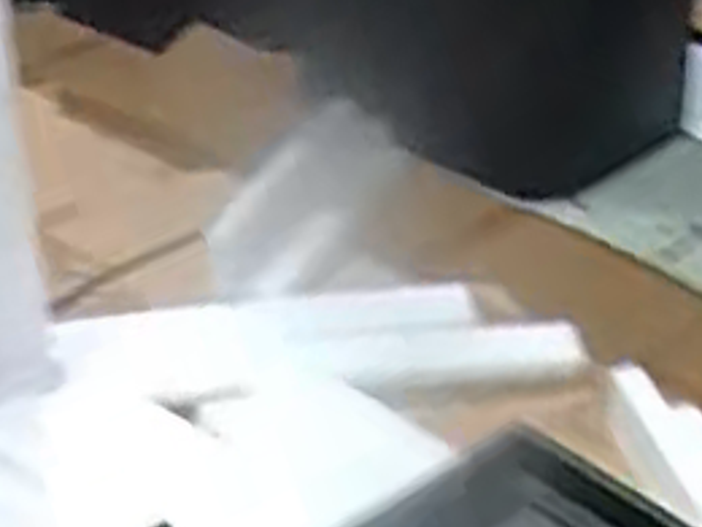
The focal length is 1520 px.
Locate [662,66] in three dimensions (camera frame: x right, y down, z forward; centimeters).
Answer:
(47.4, -30.0, 228.5)

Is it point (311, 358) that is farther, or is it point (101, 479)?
point (311, 358)

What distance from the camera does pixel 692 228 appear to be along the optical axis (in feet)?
6.464

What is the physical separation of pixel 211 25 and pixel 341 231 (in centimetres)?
64.6

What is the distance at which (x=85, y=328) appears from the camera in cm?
177.2

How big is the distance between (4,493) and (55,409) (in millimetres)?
115

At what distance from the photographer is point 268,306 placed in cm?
180.5

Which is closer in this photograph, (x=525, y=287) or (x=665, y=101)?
(x=525, y=287)

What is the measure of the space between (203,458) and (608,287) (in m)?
0.549

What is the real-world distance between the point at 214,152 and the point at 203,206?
41.1 cm

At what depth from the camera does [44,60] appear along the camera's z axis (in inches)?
97.96

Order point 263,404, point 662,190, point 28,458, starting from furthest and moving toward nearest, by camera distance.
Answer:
point 662,190
point 263,404
point 28,458

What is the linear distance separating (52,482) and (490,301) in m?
0.584

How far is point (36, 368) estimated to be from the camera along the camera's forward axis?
1475 millimetres

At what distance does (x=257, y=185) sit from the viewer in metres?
2.065

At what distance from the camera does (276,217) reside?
204.6cm

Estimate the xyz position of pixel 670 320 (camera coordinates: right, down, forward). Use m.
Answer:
(0.380, 0.067, 1.797)

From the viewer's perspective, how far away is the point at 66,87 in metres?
2.472

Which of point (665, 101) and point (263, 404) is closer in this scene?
point (263, 404)

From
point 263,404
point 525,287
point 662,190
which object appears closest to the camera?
point 263,404

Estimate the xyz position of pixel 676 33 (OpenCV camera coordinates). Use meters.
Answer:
(0.487, -0.344, 2.248)

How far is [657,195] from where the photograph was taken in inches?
82.71

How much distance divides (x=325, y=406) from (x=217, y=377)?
0.125m
